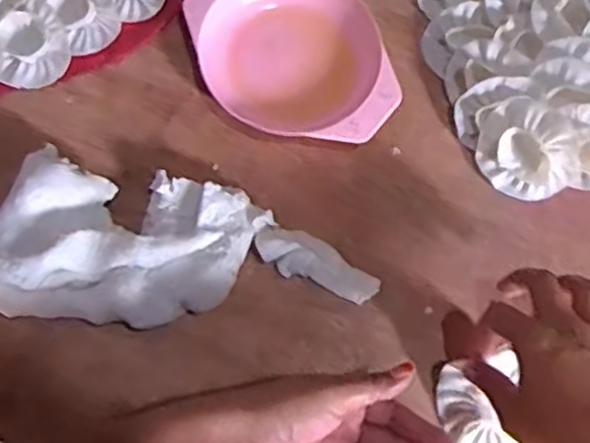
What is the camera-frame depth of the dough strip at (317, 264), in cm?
54.7
